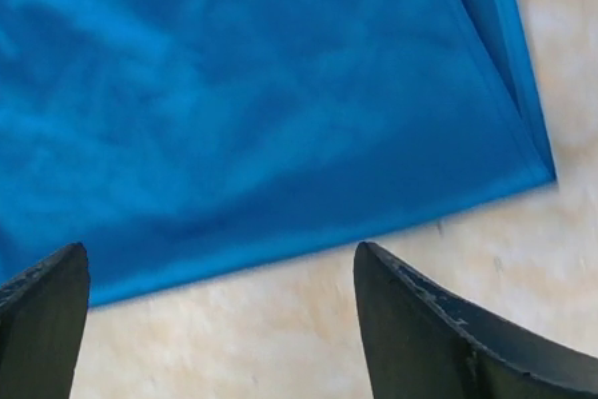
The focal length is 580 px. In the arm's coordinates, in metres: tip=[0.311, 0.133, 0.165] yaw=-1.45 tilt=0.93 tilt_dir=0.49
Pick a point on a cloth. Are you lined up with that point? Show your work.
Cloth: pixel (187, 60)
Spot straight below the gripper: (360, 209)
Error right in the picture ≈ -0.097 m
Error up in the picture ≈ 0.079 m
Picture right, in the arm's axes = (cos(yaw), sin(yaw)) = (cos(-1.45), sin(-1.45)) = (0.121, -0.993)
Picture up, in the arm's axes = (-sin(yaw), cos(yaw)) = (0.993, 0.121)
Move = error right × picture right + error up × picture up = -0.097 × (0.121, -0.993) + 0.079 × (0.993, 0.121) = (0.067, 0.106) m
New position = tip + move = (0.311, 0.133) + (0.067, 0.106) = (0.378, 0.239) m
Distance to move = √(0.067² + 0.106²) = 0.125 m
Lined up (within 0.02 m)? 0.125 ≥ 0.02, so no
